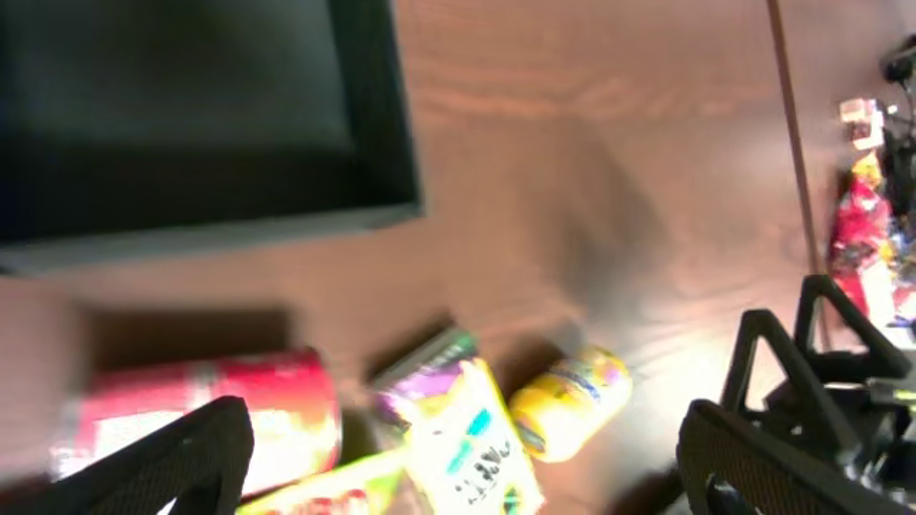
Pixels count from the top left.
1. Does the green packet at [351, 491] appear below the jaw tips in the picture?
yes
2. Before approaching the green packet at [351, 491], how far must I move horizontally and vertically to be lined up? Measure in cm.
left 6.7, down 17.7
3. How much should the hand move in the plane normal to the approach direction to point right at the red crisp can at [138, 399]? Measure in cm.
left 13.4, down 6.5
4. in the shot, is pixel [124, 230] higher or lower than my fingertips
higher
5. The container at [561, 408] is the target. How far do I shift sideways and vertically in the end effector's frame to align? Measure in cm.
right 7.3, down 17.7
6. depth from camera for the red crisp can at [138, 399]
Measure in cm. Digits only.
19.2
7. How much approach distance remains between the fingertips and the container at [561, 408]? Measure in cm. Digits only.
18.8
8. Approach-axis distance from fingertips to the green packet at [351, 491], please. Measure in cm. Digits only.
11.8
